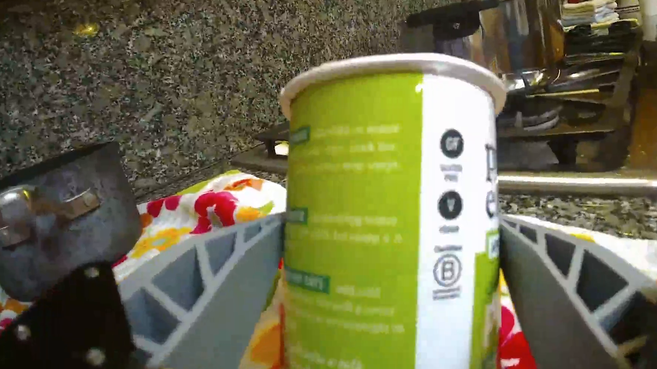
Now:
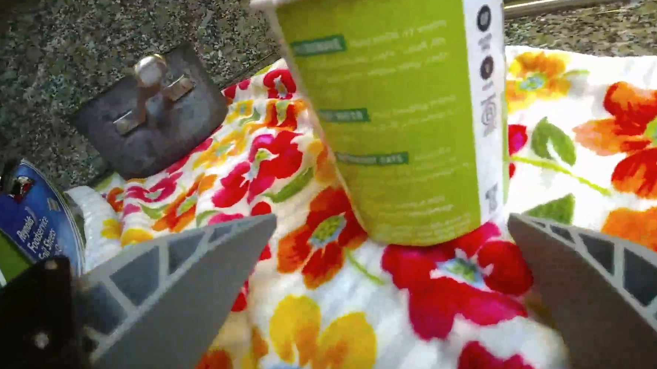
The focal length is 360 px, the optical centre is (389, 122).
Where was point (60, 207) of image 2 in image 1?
out of view
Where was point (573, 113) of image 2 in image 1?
out of view
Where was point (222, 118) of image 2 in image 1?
[130, 244]
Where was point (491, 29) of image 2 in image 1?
moved
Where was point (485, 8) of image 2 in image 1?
moved
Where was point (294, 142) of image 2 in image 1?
hidden
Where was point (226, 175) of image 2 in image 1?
hidden
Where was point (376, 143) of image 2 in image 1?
moved
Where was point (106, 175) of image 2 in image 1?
out of view
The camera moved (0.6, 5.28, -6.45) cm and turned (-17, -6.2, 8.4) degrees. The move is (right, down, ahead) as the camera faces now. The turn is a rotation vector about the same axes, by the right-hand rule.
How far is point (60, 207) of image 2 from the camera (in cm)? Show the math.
Match in image 1: out of view, so can't triangulate
Estimated depth ~ 24.3 cm
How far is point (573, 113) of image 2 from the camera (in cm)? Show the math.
Match in image 1: out of view, so can't triangulate
Estimated depth ~ 16.6 cm
